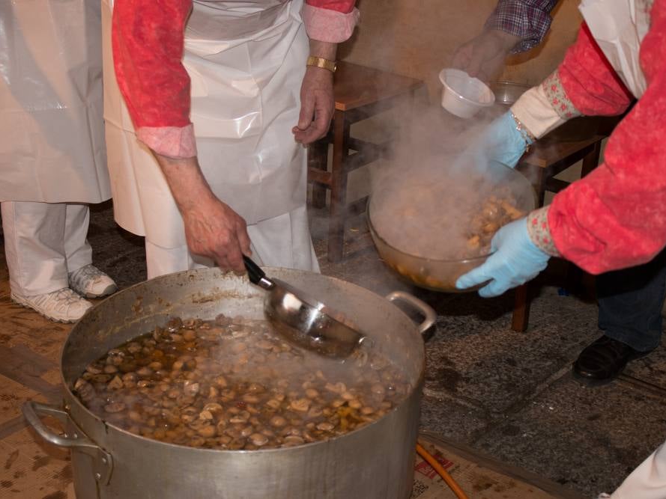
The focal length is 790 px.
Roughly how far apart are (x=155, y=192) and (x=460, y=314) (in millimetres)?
1391

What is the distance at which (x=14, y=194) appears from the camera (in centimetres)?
259

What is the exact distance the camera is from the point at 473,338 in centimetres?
280

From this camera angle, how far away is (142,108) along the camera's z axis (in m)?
1.56

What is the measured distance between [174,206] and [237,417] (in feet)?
2.26

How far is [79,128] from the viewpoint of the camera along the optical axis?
8.39 feet

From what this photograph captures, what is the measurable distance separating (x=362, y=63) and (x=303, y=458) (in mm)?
2641

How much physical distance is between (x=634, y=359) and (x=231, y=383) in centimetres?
164

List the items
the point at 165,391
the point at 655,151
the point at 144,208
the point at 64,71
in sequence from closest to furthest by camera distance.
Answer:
the point at 655,151, the point at 165,391, the point at 144,208, the point at 64,71

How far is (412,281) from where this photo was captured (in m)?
1.56

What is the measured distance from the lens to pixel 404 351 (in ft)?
5.15

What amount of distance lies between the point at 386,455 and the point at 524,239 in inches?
17.1

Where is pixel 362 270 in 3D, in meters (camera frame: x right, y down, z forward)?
(0.12, 0.09, 3.29)

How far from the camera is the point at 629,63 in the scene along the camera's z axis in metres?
1.43

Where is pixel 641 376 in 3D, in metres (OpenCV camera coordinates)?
(1.01, 0.42, 2.61)

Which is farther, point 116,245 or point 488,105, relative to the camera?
point 116,245

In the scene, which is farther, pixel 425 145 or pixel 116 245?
pixel 116 245

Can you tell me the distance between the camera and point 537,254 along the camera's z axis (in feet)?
4.54

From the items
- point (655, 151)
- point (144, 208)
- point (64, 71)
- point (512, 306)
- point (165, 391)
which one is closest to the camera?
point (655, 151)

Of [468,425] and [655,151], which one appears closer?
[655,151]

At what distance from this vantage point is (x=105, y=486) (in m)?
1.27

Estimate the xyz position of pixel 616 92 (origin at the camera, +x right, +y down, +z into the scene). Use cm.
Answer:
(60, -33, 168)

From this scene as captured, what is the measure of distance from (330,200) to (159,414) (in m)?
2.11
